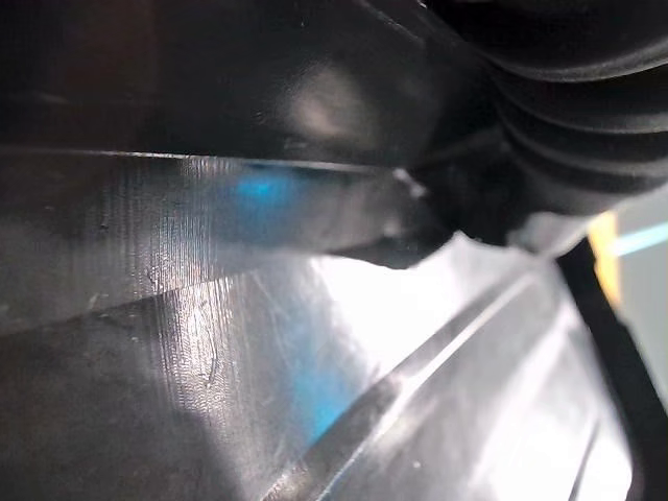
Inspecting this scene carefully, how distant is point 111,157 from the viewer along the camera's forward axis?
0.225ft

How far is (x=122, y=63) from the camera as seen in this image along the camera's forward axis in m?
0.062

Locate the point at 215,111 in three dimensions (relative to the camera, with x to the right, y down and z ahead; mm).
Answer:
(-30, -36, 75)

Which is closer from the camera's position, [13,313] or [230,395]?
[13,313]

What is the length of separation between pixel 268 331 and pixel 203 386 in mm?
21

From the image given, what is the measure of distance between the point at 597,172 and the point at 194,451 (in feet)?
0.364

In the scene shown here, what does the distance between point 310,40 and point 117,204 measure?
0.184 feet

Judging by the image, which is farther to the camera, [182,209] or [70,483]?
[182,209]

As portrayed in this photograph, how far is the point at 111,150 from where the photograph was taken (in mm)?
68

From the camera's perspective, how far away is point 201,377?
2.98 inches

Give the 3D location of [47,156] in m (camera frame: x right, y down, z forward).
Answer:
(-0.057, -0.020, 0.061)

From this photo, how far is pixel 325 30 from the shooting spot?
6.9 cm

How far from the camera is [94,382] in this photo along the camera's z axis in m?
0.063

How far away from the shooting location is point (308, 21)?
0.066 meters

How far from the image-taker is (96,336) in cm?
6.5

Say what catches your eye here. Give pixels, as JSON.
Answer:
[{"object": "black housing", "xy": [314, 344]}]

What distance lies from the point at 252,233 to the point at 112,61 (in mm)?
46

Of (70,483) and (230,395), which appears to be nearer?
(70,483)
